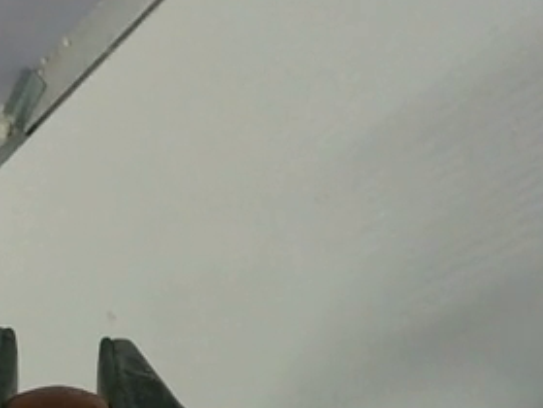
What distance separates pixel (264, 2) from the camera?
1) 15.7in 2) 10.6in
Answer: 2
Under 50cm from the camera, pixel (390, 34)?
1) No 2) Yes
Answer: 2
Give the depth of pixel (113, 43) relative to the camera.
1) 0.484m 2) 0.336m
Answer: 2
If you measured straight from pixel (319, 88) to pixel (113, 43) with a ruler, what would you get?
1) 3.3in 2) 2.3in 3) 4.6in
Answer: 3
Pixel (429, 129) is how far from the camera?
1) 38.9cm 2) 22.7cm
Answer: 2
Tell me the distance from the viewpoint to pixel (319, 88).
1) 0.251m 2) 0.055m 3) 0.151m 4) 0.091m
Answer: 1
